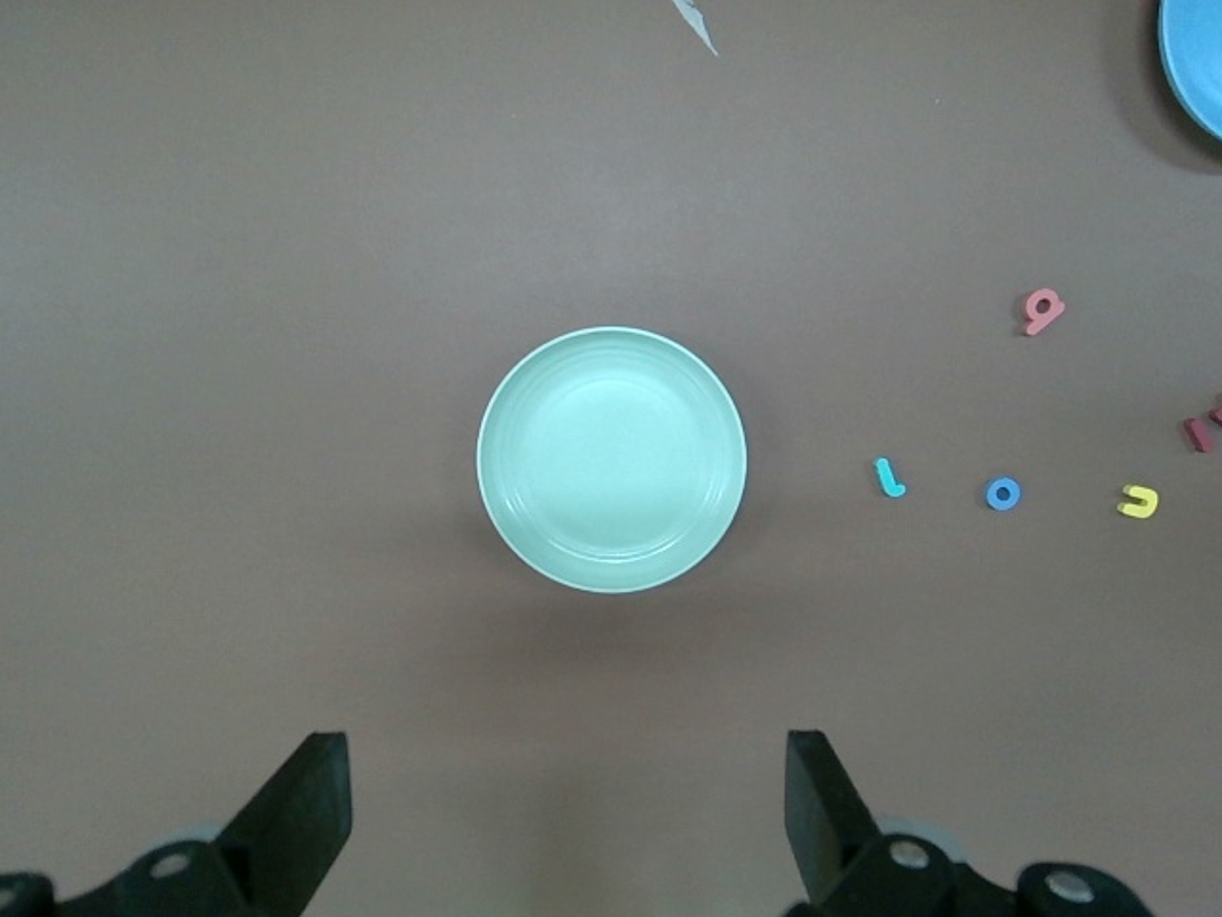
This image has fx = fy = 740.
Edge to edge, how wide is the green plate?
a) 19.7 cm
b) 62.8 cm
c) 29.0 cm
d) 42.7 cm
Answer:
a
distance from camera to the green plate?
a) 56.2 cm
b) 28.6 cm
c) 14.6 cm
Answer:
a
